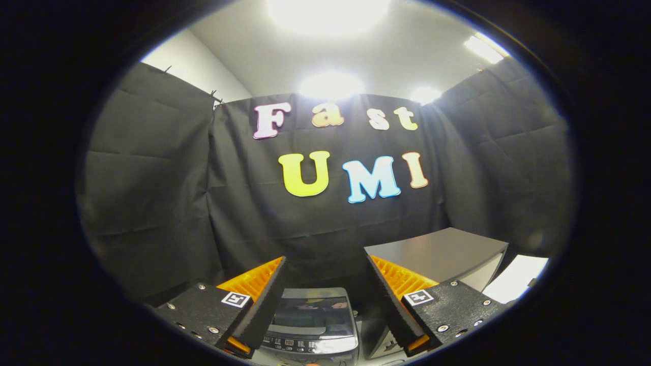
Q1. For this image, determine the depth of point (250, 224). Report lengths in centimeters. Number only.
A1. 85.9

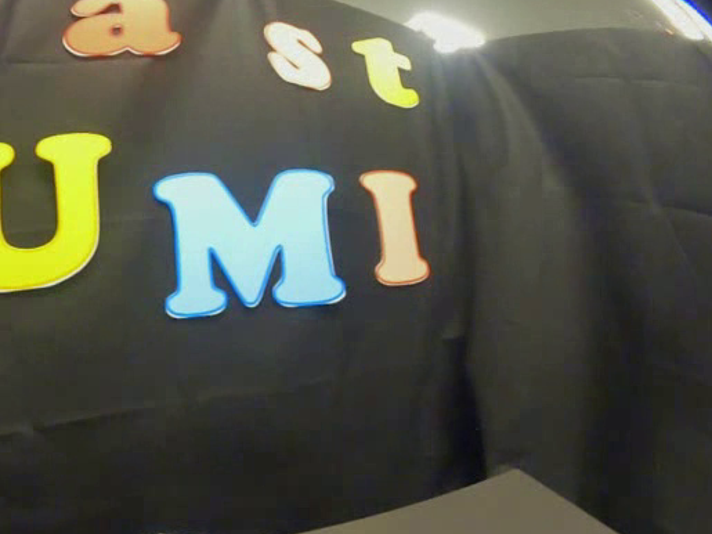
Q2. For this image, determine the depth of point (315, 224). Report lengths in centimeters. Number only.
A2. 92.2

